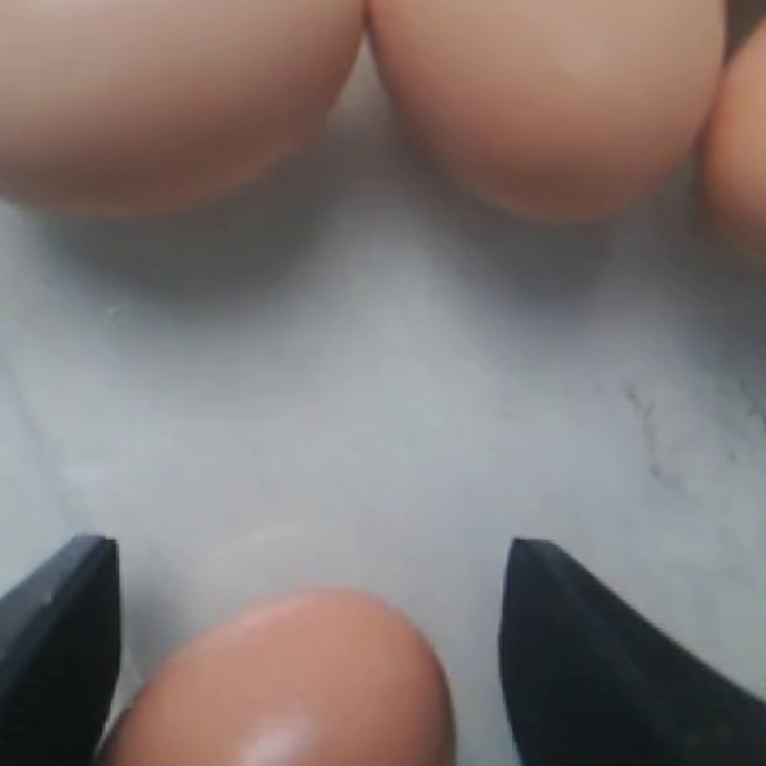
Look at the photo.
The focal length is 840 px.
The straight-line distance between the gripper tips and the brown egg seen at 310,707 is 0.030 m.
